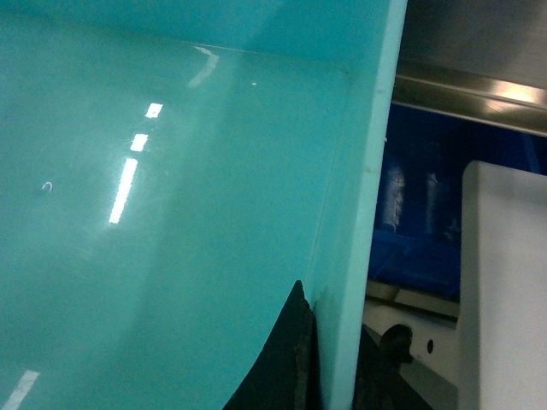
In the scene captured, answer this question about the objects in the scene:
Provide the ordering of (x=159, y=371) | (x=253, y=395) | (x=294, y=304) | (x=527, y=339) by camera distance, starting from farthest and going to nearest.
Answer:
(x=527, y=339) → (x=159, y=371) → (x=294, y=304) → (x=253, y=395)

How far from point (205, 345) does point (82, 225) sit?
89 mm

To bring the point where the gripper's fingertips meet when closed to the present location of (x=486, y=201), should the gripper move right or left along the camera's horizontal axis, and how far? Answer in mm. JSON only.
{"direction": "right", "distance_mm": 165}

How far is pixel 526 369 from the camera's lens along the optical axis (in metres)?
0.235

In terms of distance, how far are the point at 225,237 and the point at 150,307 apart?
0.161 ft

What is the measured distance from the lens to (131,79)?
0.196 metres

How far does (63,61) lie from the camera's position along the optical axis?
201mm

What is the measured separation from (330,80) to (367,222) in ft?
0.444

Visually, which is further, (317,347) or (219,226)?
(219,226)

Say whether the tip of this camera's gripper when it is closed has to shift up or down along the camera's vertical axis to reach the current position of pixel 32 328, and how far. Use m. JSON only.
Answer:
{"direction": "down", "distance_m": 0.034}

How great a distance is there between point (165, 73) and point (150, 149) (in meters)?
0.048

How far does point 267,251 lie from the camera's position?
0.169 meters

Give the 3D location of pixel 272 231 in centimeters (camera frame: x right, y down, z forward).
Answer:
(-0.4, 1.0, 17.1)

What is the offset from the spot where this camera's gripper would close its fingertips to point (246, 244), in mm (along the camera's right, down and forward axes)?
(-26, -6, 70)

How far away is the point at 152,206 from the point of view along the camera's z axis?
176 millimetres

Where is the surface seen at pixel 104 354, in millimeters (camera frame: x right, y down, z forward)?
(-84, 68, 162)

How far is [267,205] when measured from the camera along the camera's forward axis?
174 millimetres

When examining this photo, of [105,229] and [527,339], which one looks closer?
[105,229]

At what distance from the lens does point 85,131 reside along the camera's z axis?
0.621 ft

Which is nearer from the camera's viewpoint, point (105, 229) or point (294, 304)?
point (294, 304)

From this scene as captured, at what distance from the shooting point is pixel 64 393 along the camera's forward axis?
6.18 inches

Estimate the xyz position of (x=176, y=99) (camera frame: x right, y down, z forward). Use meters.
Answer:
(-0.059, -0.063, 0.191)

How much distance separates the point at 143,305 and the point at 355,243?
0.420 ft

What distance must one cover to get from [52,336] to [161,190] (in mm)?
88

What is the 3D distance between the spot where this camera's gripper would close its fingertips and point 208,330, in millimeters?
81

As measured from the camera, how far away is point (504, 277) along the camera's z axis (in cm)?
26.8

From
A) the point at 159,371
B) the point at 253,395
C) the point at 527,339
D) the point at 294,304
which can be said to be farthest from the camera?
the point at 527,339
